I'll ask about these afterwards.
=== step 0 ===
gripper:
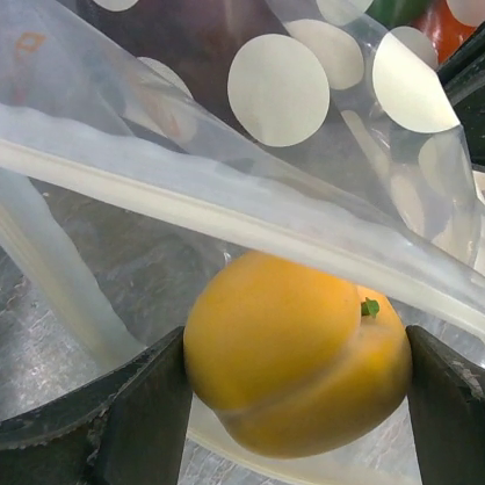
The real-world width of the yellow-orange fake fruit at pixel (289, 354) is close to 0.062 m.
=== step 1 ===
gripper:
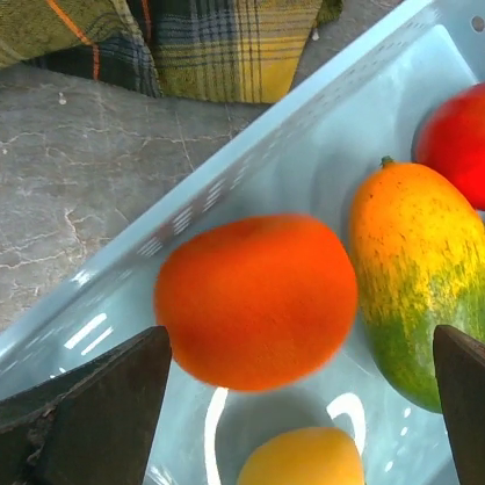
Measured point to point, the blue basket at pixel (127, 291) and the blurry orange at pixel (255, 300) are 0.084 m apart.
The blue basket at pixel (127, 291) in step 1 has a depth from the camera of 0.200 m.
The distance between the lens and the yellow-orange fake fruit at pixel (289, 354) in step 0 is 0.111 m.
